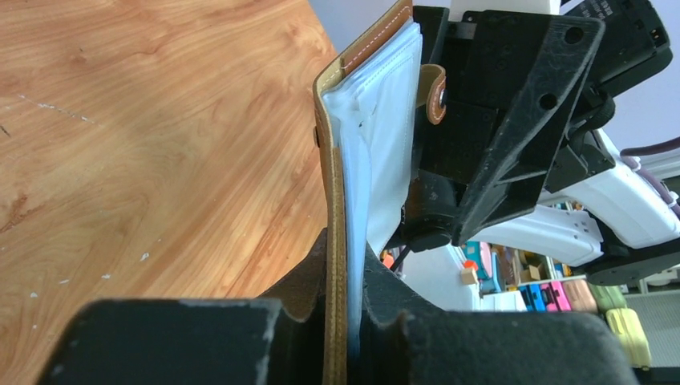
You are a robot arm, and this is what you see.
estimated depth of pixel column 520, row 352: 3 cm
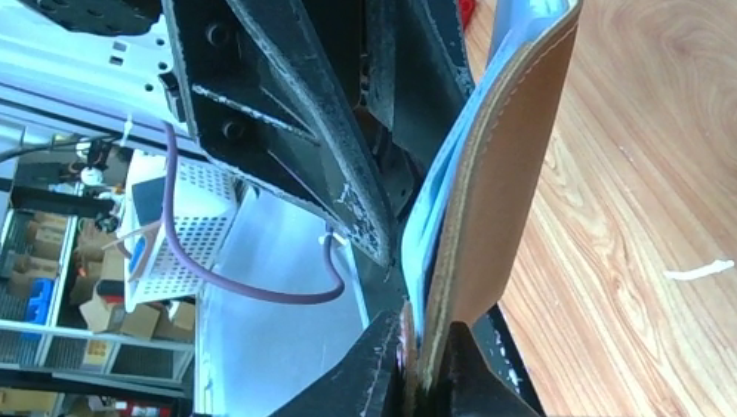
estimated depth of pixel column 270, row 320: 73 cm
